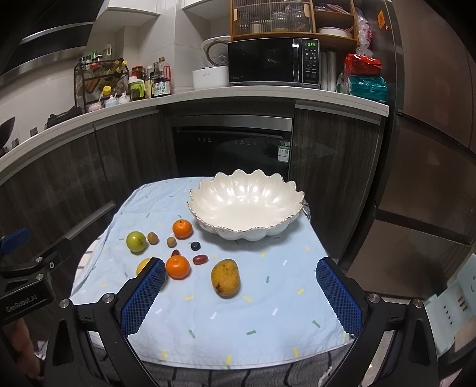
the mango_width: 1.9 in
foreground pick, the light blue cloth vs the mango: the light blue cloth
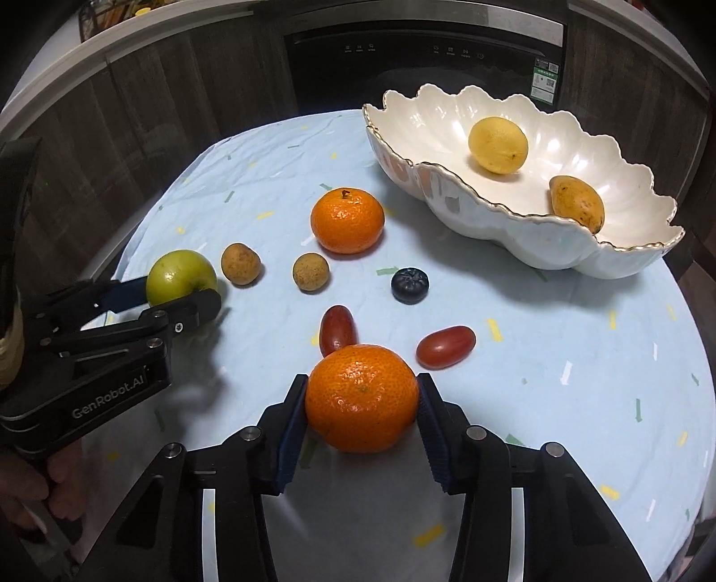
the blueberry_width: 0.8 in
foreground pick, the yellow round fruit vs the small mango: the small mango
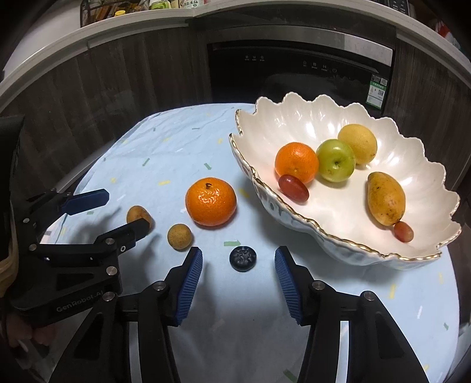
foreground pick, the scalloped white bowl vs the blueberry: the blueberry
